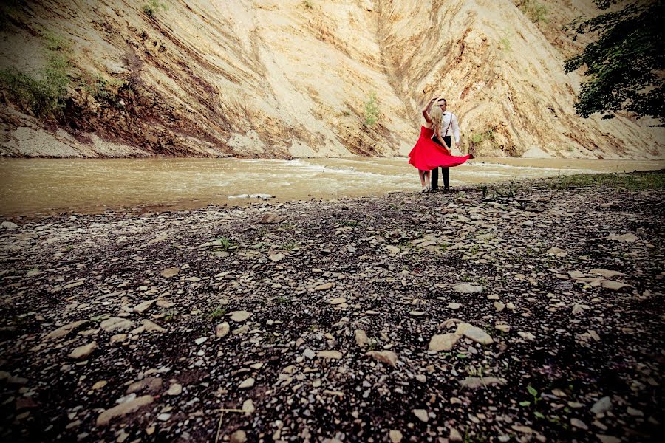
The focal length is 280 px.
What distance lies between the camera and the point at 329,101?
4281cm

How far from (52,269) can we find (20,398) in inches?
117

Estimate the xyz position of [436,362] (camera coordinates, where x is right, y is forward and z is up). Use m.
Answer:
(0.75, 2.00, -1.02)

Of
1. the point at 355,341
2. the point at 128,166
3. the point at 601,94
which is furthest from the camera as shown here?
the point at 128,166

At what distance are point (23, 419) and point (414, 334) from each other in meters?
2.55

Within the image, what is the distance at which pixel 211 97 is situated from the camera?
102ft

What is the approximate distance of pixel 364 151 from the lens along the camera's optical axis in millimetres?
41375

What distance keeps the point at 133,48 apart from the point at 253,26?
23.1 meters

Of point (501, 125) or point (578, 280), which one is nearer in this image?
point (578, 280)

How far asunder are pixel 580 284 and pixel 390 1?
81130 millimetres

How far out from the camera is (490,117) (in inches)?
1719

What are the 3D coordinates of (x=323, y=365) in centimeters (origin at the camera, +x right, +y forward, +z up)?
(-7, 202, -106)

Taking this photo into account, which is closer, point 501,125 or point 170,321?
point 170,321

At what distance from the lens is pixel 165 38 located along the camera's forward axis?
30.7 metres

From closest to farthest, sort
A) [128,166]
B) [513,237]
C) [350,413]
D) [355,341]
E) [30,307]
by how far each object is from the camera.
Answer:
[350,413]
[355,341]
[30,307]
[513,237]
[128,166]

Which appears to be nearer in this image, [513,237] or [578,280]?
[578,280]

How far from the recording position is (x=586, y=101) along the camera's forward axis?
11.5 m

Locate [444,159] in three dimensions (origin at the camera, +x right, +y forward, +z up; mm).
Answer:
(3356, 8273, 1872)

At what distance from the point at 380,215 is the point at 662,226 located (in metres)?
4.41

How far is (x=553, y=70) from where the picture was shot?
48781 millimetres

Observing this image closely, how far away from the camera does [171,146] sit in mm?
26250

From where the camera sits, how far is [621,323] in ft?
7.02

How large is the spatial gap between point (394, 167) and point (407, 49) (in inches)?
1863
